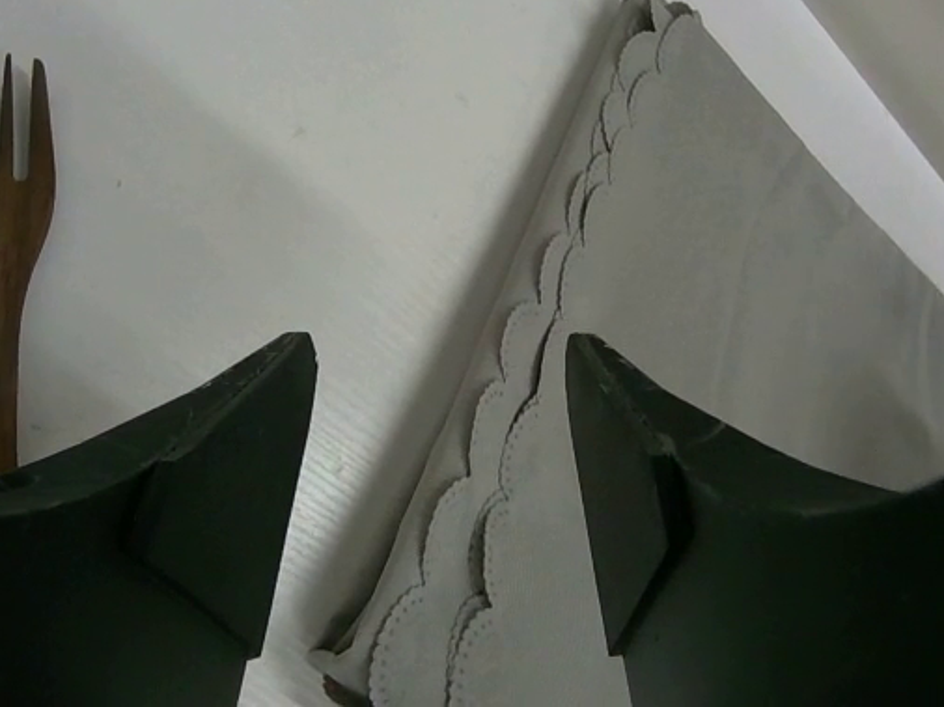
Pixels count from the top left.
Aligning the TCP with the fork @ column 2, row 211 requires a shift to the left.
In the pointing direction, the distance still to close between the jaws and the fork @ column 2, row 211 is 49 mm.
